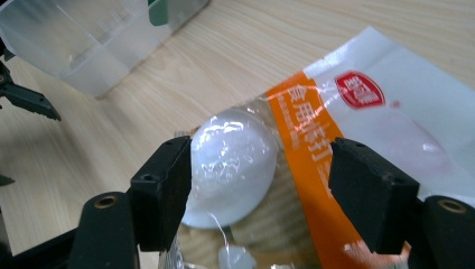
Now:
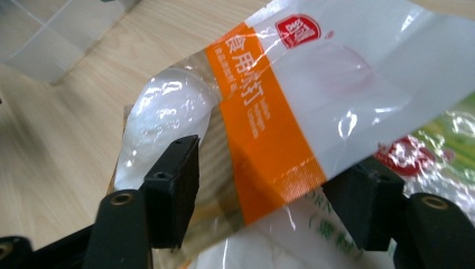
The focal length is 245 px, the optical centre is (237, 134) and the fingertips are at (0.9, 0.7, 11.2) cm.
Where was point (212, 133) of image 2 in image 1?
[279, 181]
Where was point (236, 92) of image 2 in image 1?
[302, 144]
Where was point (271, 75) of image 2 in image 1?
[339, 134]
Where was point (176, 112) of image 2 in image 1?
[236, 151]
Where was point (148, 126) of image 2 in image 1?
[209, 161]
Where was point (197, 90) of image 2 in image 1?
[258, 133]
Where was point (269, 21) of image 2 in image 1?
[328, 75]
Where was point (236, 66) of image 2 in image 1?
[296, 114]
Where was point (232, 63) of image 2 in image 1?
[292, 111]
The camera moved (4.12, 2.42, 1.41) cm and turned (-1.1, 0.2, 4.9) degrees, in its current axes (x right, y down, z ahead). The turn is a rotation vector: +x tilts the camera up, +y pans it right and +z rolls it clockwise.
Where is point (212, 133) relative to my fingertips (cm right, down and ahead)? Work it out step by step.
Same point in image 1: (279, 181)
Lens distortion: small
Corrected for the turn = (279, 181) rotated by (1.1, -0.2, -4.9) degrees = (282, 172)
Parallax in x = 282 - 212 = 70 px
Pixels from centre = 282 - 237 = 45 px
Depth = (focal length * move right - pixels from centre * move ahead) / parallax = (245 * 4.12 - 45 * 1.41) / 70 = (1009.4 - 63.45) / 70 = 945.95 / 70 = 13.5 cm
Right of the camera = (x - centre x) * depth / focal length = (212 - 237) * 13.5 / 245 = -1.4 cm
Down from the camera = (y - centre y) * depth / focal length = (133 - 134) * 13.5 / 245 = -0.1 cm
From the fingertips = (right, down, depth) - fingertips = (-1.4, -0.1, 13.5) - (0.9, 0.7, 11.2) = (-2.3, -0.8, 2.3) cm
Would closing now pinch that exact spot? no
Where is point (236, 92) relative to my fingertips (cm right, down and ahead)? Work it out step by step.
Same point in image 1: (302, 144)
Lens distortion: small
Corrected for the turn = (302, 144) rotated by (1.1, -0.2, -4.9) degrees = (301, 134)
Parallax in x = 301 - 236 = 65 px
Pixels from centre = 301 - 237 = 64 px
Depth = (focal length * move right - pixels from centre * move ahead) / parallax = (245 * 4.12 - 64 * 1.41) / 65 = (1009.4 - 90.24) / 65 = 919.16 / 65 = 14.1 cm
Right of the camera = (x - centre x) * depth / focal length = (236 - 237) * 14.1 / 245 = -0.1 cm
Down from the camera = (y - centre y) * depth / focal length = (92 - 134) * 14.1 / 245 = -2.4 cm
From the fingertips = (right, down, depth) - fingertips = (-0.1, -2.4, 14.1) - (0.9, 0.7, 11.2) = (-1.0, -3.1, 2.9) cm
Would closing now pinch that exact spot? no
